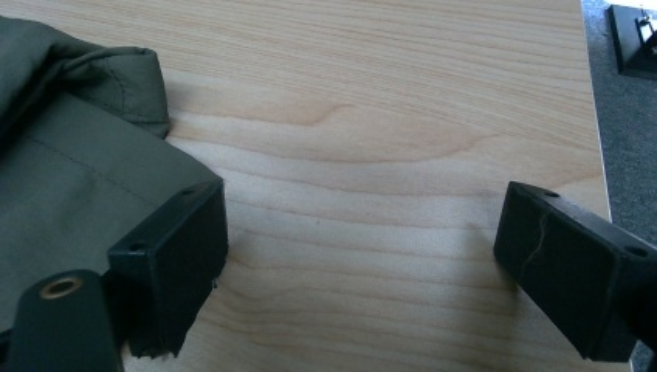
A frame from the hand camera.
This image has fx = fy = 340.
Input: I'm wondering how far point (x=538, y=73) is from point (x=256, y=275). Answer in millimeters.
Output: 133 mm.
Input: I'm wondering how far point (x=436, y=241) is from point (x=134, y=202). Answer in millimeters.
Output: 88 mm.
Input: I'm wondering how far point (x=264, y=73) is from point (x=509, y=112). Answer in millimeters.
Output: 95 mm.
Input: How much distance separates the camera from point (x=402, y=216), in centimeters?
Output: 10.8 cm.
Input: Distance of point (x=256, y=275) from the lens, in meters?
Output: 0.099 m.
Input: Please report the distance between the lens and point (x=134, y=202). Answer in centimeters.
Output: 9.1 cm.
